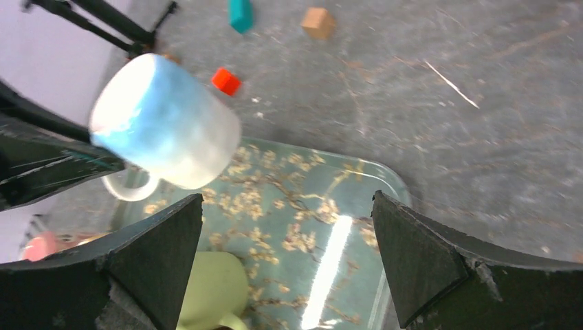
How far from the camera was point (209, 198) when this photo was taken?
1.291 feet

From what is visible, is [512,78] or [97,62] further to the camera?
[97,62]

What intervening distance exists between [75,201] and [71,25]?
0.403 m

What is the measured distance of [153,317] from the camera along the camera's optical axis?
0.095 meters

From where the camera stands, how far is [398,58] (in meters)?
0.304

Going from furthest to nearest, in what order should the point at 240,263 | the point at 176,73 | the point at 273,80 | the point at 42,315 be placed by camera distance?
the point at 273,80, the point at 240,263, the point at 176,73, the point at 42,315

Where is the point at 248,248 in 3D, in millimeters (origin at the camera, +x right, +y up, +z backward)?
(-48, -94, -340)

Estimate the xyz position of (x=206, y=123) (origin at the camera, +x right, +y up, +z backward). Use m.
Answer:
(-0.065, 0.033, -0.233)

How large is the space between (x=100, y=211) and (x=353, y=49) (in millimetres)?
522

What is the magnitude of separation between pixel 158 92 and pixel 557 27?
0.312 m

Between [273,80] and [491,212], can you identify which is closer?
[491,212]

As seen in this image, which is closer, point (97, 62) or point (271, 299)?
point (271, 299)

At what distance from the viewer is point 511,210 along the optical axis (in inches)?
8.87

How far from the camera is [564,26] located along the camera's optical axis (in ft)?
0.770

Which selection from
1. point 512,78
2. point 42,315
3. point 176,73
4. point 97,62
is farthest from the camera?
point 97,62

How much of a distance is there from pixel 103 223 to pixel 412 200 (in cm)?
52.6

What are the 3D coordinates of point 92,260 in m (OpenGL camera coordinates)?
(-0.046, -0.022, -0.068)

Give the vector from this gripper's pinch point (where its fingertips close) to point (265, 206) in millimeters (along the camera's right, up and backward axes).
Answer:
(-26, -30, -193)

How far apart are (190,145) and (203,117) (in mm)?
24

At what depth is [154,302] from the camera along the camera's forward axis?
0.096 meters

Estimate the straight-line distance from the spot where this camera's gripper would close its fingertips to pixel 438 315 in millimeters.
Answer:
83

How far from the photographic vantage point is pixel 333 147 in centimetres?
32.0

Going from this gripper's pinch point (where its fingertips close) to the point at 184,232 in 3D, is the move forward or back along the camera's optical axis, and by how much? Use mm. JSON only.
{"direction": "back", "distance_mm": 27}

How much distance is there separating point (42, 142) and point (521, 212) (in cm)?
35.1

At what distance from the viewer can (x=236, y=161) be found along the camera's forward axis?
384mm

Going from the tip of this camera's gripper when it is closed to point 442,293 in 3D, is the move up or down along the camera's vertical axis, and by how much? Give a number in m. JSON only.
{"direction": "down", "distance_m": 0.019}

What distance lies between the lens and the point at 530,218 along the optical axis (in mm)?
218
